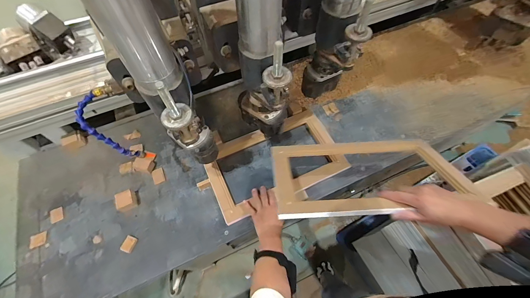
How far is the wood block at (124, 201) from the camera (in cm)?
74.2
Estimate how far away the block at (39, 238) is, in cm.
70.0
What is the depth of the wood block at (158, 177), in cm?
79.4
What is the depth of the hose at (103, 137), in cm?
53.8
